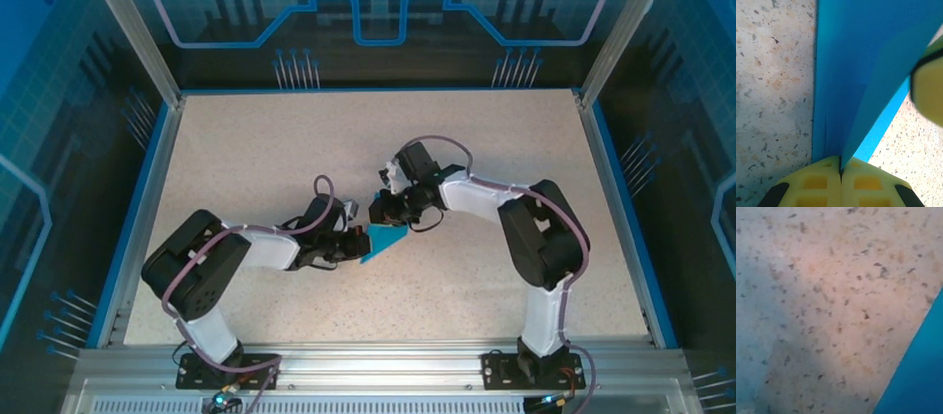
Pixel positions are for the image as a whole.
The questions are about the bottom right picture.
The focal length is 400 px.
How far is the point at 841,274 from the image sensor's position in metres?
0.137

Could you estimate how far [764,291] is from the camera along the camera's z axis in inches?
6.33

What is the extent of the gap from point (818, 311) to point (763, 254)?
35mm

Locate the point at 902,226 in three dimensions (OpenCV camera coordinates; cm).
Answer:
(1.8, -2.4, 12.1)

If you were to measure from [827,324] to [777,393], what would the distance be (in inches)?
1.67

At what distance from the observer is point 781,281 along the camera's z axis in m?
0.154

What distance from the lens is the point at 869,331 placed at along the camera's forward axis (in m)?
0.133

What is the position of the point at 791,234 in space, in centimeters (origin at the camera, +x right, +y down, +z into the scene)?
(-1.8, -2.8, 14.8)

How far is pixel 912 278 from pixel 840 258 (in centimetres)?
2.7

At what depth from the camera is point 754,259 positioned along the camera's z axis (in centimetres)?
16.1

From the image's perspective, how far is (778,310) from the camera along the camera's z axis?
0.157 meters

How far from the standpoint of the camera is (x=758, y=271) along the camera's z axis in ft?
0.529

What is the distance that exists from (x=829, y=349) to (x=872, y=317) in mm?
22

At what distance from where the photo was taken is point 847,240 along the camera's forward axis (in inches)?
5.23

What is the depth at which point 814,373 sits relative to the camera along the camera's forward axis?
151 mm

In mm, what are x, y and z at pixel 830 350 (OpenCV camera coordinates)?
(-4, 14, 144)
